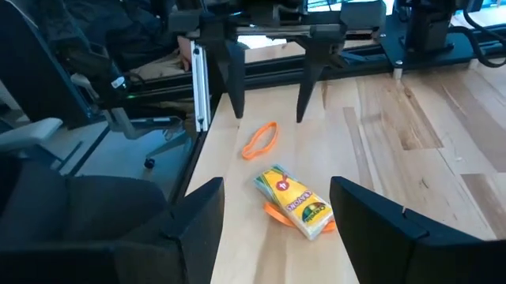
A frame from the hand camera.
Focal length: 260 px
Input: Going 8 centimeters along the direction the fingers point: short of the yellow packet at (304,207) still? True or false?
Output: True.
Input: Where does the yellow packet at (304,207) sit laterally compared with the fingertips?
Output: It's 3.6 centimeters right.
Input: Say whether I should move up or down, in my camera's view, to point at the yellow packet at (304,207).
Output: Go down.
